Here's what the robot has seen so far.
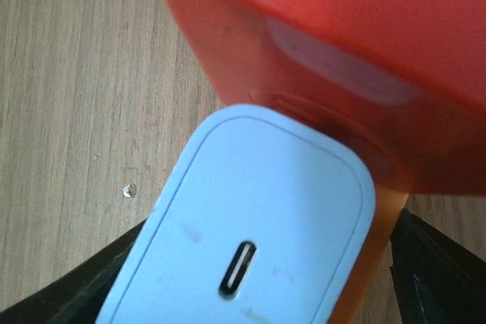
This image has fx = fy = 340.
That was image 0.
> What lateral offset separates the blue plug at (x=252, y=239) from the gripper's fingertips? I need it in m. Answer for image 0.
Left: 0.005 m
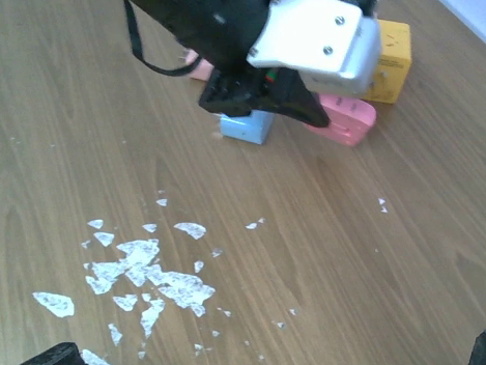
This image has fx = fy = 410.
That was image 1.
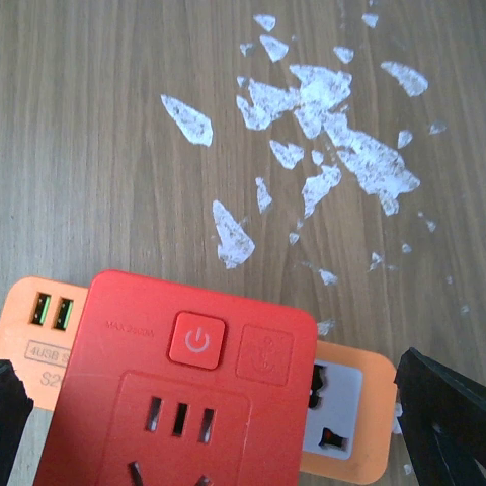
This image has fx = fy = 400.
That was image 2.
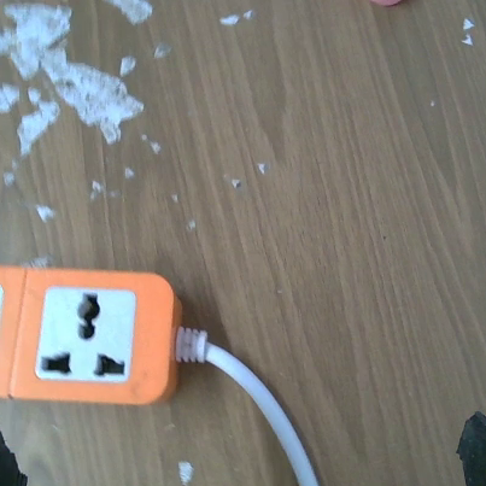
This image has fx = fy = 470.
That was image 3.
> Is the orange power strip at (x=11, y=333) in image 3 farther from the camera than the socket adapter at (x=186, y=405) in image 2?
Yep
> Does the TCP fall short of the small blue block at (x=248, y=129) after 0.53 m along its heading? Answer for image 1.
Nope
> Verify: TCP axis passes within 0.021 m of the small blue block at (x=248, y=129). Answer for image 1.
Nope
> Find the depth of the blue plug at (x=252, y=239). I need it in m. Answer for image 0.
0.057 m
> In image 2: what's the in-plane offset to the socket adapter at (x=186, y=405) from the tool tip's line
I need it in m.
Left: 0.006 m and down: 0.004 m
